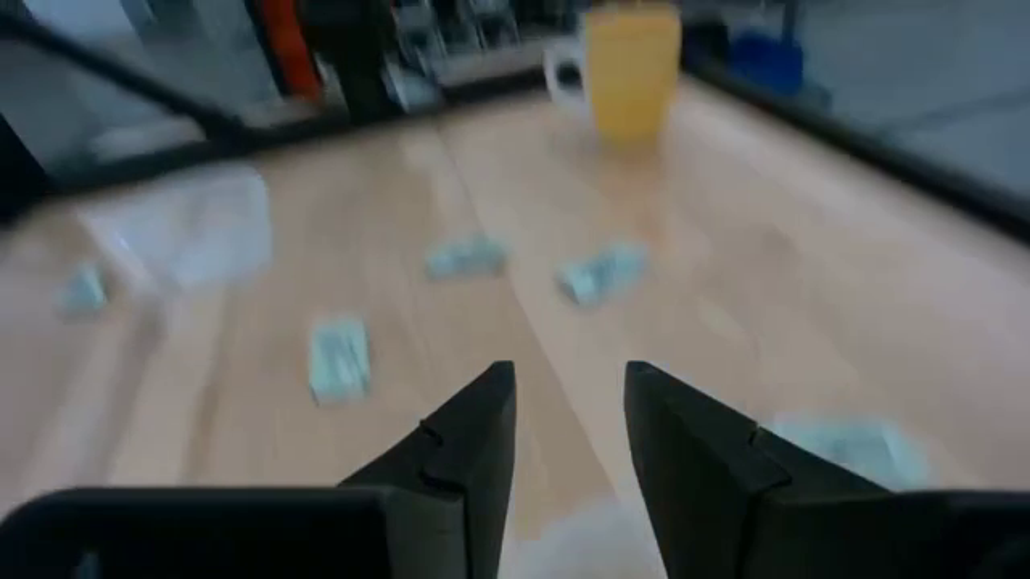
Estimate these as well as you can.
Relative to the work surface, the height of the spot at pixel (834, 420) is 0cm.
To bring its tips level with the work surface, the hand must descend 13cm.
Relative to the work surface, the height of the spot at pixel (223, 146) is 2cm.
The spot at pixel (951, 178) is 2cm above the work surface.
